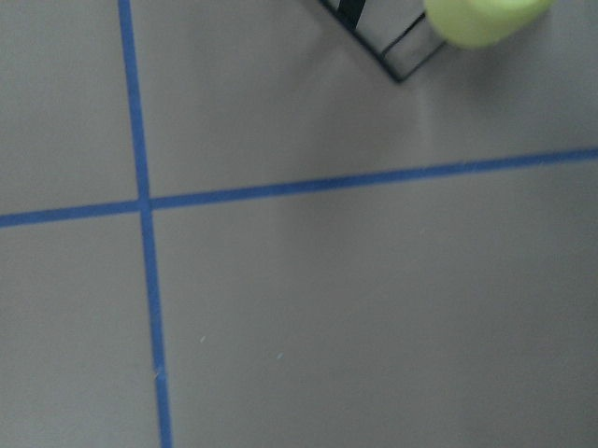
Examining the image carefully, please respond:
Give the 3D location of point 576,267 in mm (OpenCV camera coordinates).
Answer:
(242, 36, 379)

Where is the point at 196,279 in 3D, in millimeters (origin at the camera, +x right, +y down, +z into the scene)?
(-85, 44, 361)

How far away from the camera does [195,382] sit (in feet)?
1.181

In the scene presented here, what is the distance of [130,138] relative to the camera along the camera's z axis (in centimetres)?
36.0

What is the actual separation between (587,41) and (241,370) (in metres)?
0.416

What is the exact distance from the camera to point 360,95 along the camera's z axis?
1.213 feet

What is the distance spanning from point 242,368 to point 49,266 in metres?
0.178

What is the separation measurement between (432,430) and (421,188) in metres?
0.207

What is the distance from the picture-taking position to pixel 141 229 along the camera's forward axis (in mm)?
360

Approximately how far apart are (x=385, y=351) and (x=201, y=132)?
0.241m

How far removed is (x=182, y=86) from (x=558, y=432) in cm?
43.8

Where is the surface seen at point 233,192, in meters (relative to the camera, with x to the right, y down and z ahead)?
(-0.056, -0.028, 0.365)

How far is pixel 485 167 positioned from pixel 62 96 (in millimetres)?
361

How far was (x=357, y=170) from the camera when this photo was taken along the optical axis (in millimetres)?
370

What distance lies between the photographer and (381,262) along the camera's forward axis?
370mm

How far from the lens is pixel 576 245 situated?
37.9cm

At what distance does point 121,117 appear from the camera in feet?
1.178

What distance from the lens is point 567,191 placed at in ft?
1.245
